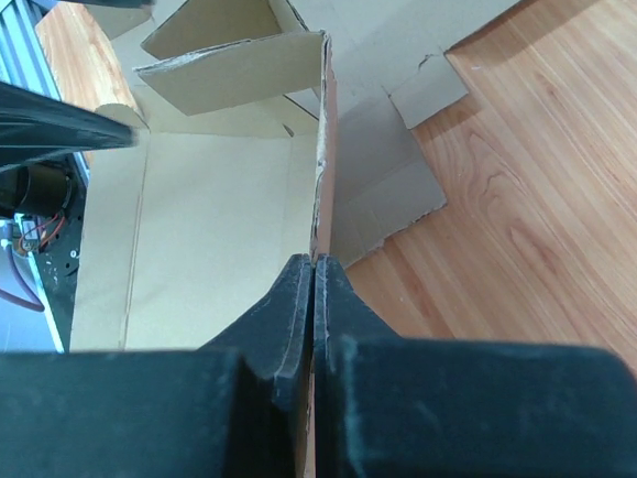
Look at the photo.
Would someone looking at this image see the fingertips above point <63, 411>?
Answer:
yes
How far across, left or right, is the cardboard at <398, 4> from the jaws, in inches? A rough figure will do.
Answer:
3 right
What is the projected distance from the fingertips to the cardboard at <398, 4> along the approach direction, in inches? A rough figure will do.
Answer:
13
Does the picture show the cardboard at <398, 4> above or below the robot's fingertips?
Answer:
above
